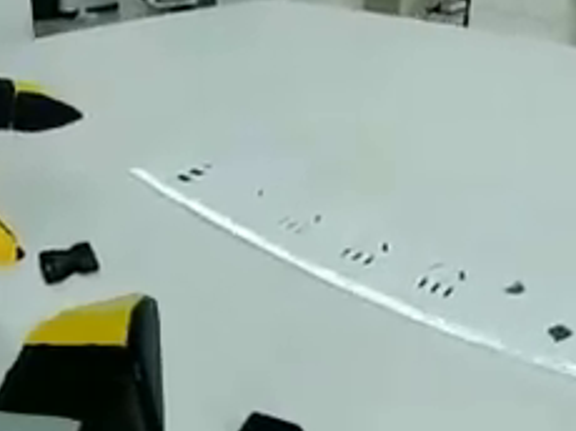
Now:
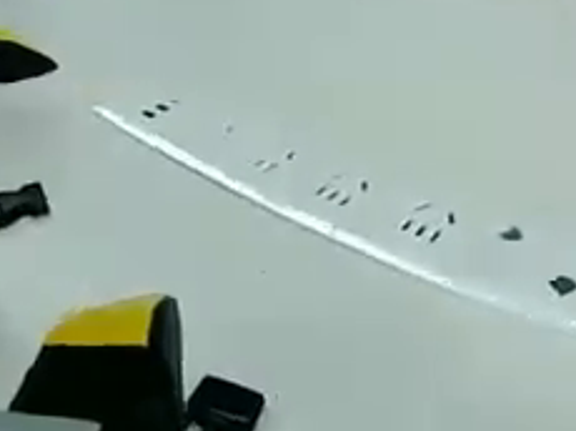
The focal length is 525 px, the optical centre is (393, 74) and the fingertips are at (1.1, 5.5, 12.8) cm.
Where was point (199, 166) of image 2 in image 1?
[230, 226]
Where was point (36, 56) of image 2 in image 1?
[63, 107]
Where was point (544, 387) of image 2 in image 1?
out of view
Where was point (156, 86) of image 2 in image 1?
[185, 146]
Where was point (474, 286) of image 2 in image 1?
[486, 336]
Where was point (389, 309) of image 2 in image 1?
[409, 356]
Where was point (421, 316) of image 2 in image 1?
[440, 366]
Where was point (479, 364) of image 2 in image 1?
[489, 402]
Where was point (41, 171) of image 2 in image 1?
[87, 229]
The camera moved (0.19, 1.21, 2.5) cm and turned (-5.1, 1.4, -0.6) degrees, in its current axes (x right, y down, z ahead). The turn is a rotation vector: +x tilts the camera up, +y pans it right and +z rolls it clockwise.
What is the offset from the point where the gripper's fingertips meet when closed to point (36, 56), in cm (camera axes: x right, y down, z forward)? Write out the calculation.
In image 1: (63, 107)
Lens distortion: too large to triangulate
Estimated depth ~ 25.0 cm
Right of the camera ~ -20.4 cm
Down from the camera ~ -1.0 cm
Offset = (right, down, depth) - fingertips = (-20.4, -1.0, 25.0) - (1.1, 5.5, 12.8) = (-21.5, -6.5, 12.2) cm
Between the fingers? no
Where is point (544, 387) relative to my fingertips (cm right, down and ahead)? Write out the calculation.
In image 1: out of view, so can't triangulate
Estimated depth ~ 13.4 cm
Right of the camera ~ 4.6 cm
Down from the camera ~ 9.5 cm
Offset = (right, down, depth) - fingertips = (4.6, 9.5, 13.4) - (1.1, 5.5, 12.8) = (3.5, 4.0, 0.6) cm
Between the fingers? no
